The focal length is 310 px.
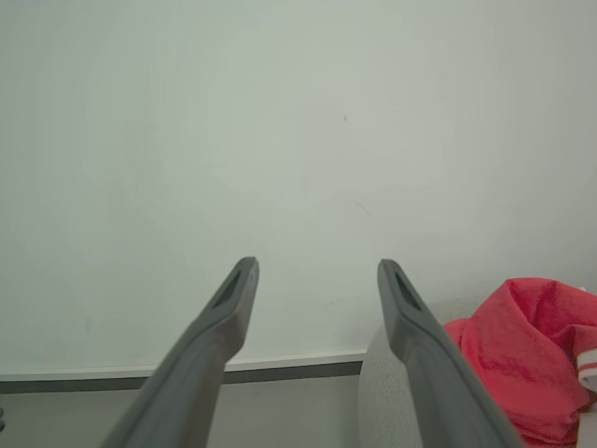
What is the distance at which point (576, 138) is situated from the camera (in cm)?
54.4

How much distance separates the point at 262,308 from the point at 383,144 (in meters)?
0.434

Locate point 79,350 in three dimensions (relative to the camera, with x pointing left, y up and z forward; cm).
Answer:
(53.6, -30.9, 75.0)

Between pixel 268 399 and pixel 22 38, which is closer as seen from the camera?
pixel 22 38

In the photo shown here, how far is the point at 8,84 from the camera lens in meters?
0.580

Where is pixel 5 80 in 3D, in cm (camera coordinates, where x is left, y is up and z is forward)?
(52.6, 25.7, 57.8)

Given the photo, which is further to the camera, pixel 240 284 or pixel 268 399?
pixel 268 399

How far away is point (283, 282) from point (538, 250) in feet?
1.850

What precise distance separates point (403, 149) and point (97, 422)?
90.2 centimetres

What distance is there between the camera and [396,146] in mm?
574

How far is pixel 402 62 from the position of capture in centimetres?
53.4

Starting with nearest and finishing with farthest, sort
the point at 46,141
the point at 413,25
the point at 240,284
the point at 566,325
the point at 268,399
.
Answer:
the point at 240,284, the point at 566,325, the point at 413,25, the point at 46,141, the point at 268,399

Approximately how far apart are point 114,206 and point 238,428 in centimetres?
53.3

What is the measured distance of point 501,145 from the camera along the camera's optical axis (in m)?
0.561

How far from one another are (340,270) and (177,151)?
39.9cm

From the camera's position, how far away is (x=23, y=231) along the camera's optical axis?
2.171ft

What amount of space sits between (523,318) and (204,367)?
0.816ft

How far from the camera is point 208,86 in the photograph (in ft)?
1.849

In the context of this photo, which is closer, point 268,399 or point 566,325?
point 566,325

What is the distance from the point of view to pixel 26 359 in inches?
30.05

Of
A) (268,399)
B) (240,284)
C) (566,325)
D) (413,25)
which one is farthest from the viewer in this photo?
(268,399)

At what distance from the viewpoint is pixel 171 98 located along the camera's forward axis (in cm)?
57.3

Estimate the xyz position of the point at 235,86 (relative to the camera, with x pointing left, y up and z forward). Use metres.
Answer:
(0.109, 0.240, 0.562)
